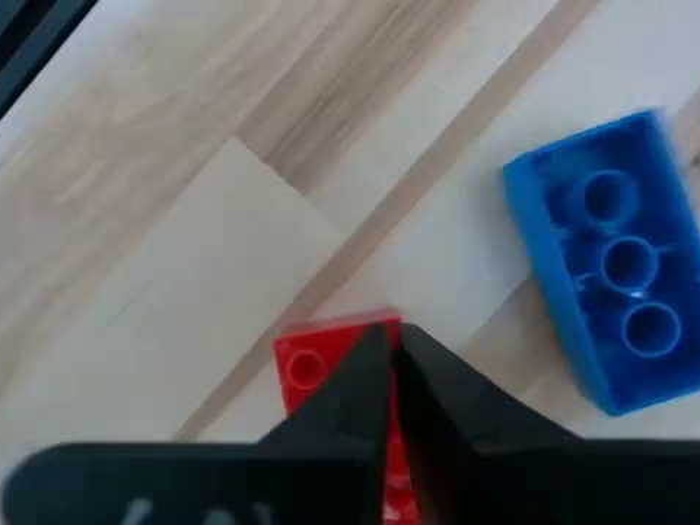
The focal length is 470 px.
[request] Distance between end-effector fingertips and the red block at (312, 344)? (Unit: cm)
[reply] 1.9 centimeters
